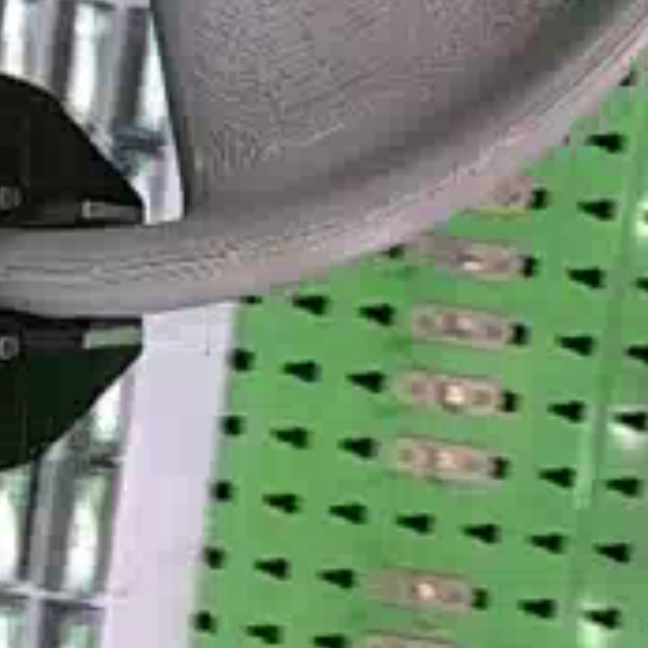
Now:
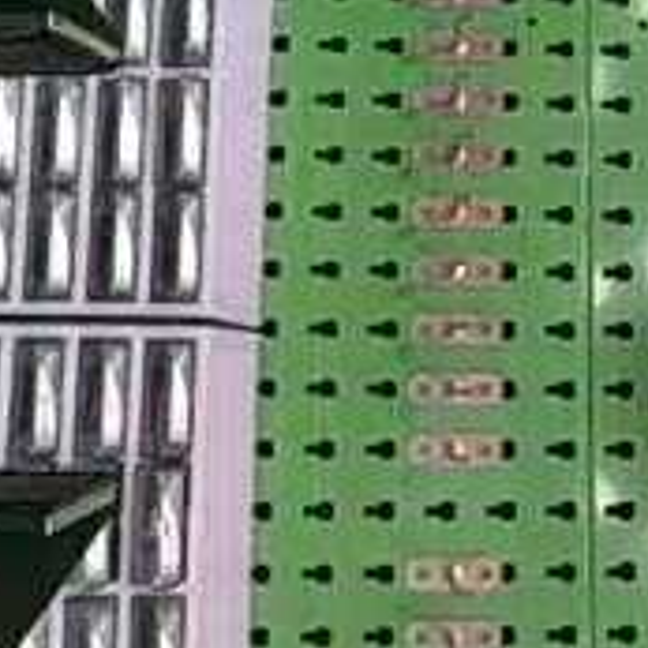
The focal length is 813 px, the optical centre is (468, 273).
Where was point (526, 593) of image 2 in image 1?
[495, 623]
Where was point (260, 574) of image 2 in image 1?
[214, 558]
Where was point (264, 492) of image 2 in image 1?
[226, 475]
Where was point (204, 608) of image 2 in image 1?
[125, 622]
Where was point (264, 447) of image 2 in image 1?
[233, 424]
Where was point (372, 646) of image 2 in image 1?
out of view
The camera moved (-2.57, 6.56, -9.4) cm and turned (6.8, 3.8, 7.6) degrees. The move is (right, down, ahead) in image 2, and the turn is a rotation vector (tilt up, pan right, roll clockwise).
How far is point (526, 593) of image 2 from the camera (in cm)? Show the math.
Match in image 1: (495, 623)
Lens distortion: small
Without the rotation = (495, 623) rotated by (-6.8, -3.8, -7.6) degrees = (497, 739)
Parallax in y = 739 − 593 = 146 px
Pixels from centre = 739 − 273 = 466 px
Depth = (focal length × move down − pixels from centre × move ahead) ÷ parallax = (813 × 6.56 − 466 × (-9.4)) ÷ 146 = (5333.28 − (-4380.4)) ÷ 146 = 9713.68 ÷ 146 = 66.5 cm
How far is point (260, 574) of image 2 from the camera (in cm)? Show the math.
Match in image 1: (214, 558)
Lens distortion: small
Without the rotation = (214, 558) rotated by (-6.8, -3.8, -7.6) degrees = (188, 718)
Parallax in y = 718 − 574 = 144 px
Pixels from centre = 718 − 273 = 445 px
Depth = (focal length × move down − pixels from centre × move ahead) ÷ parallax = (813 × 6.56 − 445 × (-9.4)) ÷ 144 = (5333.28 − (-4183)) ÷ 144 = 9516.28 ÷ 144 = 66.1 cm
